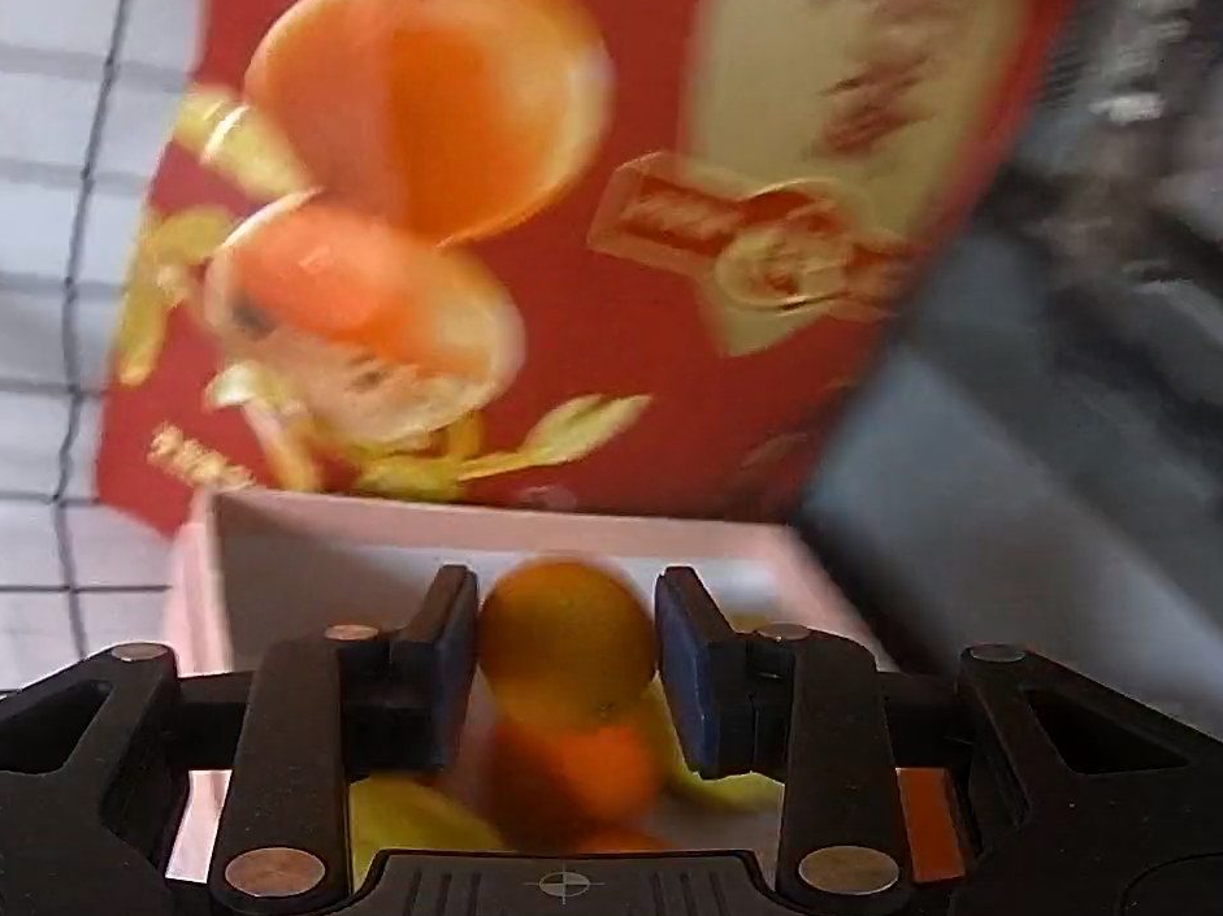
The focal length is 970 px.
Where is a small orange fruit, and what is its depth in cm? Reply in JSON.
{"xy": [568, 648], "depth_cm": 13.2}
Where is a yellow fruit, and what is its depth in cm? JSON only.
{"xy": [402, 814], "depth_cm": 18.6}
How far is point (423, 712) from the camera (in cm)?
10.0
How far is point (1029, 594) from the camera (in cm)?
31.9
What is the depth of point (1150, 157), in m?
0.327
